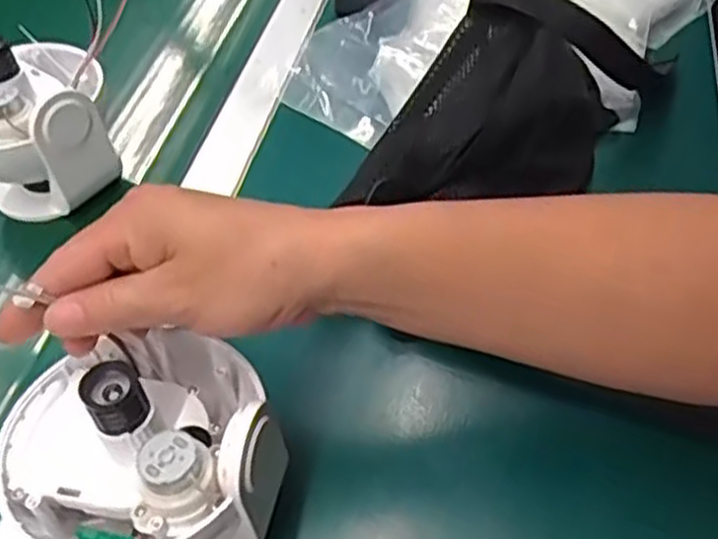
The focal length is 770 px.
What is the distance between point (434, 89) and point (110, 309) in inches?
10.97

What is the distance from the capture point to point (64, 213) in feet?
1.77

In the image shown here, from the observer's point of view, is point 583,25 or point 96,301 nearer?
point 96,301

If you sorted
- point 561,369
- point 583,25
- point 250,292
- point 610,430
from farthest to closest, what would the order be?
point 583,25 → point 610,430 → point 561,369 → point 250,292

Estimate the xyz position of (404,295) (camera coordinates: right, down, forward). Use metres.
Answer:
(0.020, 0.011, 0.333)

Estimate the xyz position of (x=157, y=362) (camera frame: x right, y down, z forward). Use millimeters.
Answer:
(-103, 48, 400)

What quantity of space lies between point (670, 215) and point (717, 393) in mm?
87

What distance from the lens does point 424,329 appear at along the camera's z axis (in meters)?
0.35

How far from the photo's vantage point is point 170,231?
0.32 metres

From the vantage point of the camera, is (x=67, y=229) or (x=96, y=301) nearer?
(x=96, y=301)

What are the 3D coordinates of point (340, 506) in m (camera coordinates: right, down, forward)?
(-0.009, 0.124, 0.405)

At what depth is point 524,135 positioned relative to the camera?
499 millimetres

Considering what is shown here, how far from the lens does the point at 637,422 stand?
0.42 metres

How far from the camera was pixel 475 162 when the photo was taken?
491 mm

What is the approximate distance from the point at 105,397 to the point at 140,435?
23mm

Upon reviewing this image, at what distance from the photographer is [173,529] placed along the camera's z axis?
32.6 cm

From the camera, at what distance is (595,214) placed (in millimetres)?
342

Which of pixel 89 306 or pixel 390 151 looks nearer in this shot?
pixel 89 306

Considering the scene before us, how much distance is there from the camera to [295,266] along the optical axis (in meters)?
0.32

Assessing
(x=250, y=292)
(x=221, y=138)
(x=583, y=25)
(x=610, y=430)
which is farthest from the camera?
(x=221, y=138)

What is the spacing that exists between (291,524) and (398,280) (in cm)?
15.4

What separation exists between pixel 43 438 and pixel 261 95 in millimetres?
343

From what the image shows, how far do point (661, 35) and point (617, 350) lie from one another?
1.266 ft
